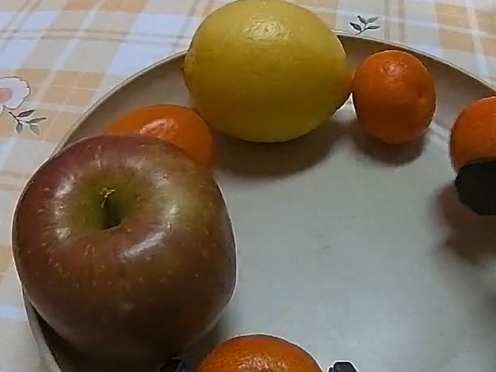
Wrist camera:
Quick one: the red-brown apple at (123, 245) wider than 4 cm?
yes
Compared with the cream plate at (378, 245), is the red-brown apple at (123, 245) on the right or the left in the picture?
left
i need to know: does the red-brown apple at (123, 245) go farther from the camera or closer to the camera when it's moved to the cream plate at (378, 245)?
farther
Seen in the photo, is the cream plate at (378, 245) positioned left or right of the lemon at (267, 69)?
right
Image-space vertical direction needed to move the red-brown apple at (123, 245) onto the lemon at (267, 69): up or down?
up
